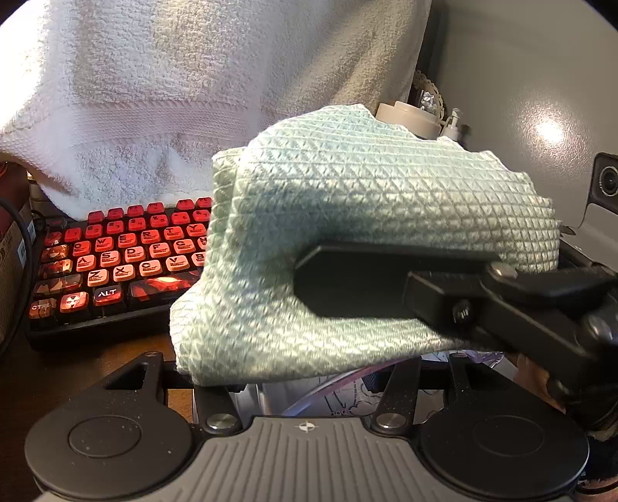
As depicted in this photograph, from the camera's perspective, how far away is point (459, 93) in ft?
1.355

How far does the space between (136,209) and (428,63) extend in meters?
0.581

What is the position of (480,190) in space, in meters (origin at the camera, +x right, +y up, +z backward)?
(0.043, 0.019, -0.061)

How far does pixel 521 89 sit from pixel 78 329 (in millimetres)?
625

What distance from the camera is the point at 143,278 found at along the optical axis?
0.516 feet

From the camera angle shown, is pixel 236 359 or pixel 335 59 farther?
pixel 335 59

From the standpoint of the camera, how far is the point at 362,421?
0.061 meters

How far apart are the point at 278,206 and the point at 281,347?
34 mm

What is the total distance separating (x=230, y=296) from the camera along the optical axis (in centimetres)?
6.7

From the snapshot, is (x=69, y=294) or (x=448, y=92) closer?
(x=69, y=294)

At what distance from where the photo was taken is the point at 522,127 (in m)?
0.336

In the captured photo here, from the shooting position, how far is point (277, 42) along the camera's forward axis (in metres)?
0.223

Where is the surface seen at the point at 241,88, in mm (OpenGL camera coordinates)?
(-65, 174, -236)

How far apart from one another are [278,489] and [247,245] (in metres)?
0.051

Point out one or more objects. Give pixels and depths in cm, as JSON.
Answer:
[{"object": "pale green waffle cloth", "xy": [367, 199], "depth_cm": 5.9}, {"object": "white towel", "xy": [174, 96], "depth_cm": 19.9}, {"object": "white jar", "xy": [406, 117], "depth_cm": 31.2}, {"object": "red-keyed keyboard", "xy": [116, 263], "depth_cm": 15.8}]

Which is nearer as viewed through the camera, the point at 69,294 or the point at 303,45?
the point at 69,294

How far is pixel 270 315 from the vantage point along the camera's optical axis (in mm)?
69

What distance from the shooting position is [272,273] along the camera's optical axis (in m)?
0.067
